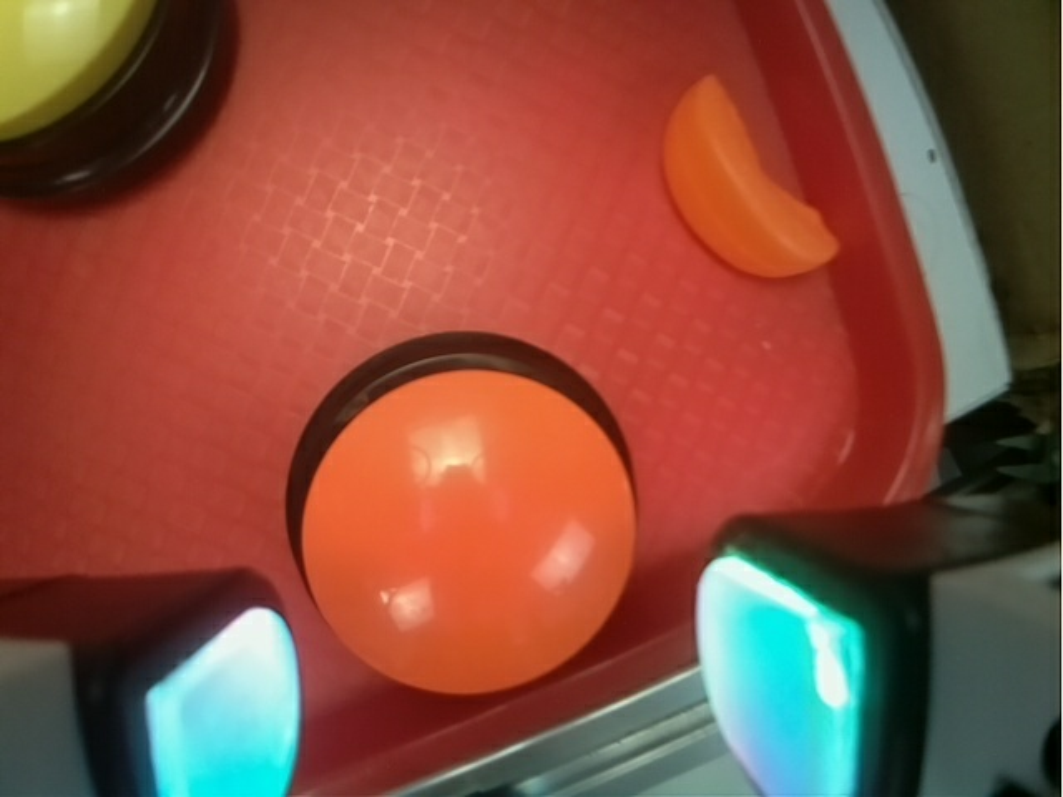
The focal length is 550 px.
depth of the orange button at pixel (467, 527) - 10.8 cm
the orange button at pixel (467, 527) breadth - 6.8 cm
